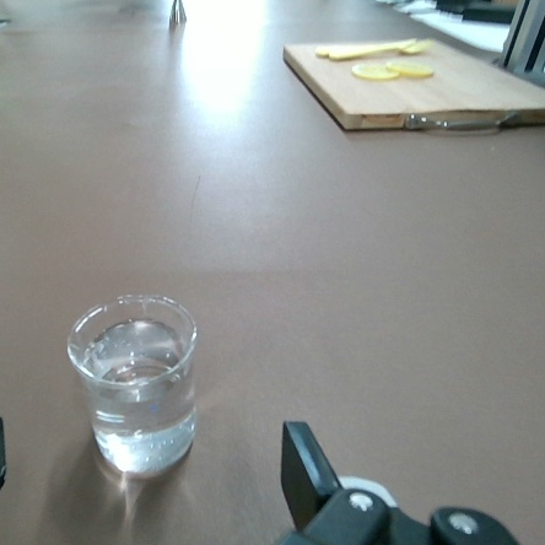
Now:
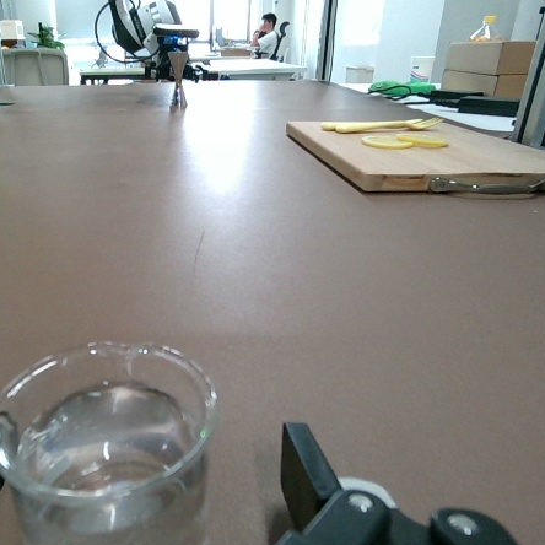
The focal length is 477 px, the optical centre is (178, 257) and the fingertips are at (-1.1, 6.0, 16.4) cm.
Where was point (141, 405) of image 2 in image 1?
[152, 331]
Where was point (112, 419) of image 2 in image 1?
[135, 340]
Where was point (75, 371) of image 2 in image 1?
[112, 313]
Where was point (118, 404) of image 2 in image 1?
[138, 331]
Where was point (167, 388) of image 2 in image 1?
[169, 322]
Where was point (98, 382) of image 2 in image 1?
[126, 319]
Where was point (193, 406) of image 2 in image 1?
[184, 334]
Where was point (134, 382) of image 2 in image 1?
[148, 318]
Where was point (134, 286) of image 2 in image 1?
[141, 231]
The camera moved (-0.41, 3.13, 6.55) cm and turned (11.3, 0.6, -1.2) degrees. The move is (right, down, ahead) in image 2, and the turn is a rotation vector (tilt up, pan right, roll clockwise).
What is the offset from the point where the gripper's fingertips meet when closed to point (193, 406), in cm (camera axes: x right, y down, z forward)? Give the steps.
Same point in image 1: (184, 334)
Lens distortion: small, but the point shifts too little to triangulate reliably
Estimated depth ~ 17.6 cm
Right of the camera = (x - centre x) * depth / focal length = (193 - 178) * 17.6 / 477 = 0.6 cm
Down from the camera = (y - centre y) * depth / focal length = (406 - 257) * 17.6 / 477 = 5.5 cm
Offset = (right, down, depth) - fingertips = (0.6, 5.5, 17.6) - (-1.1, 6.0, 16.4) = (1.7, -0.5, 1.2) cm
Between the fingers? maybe
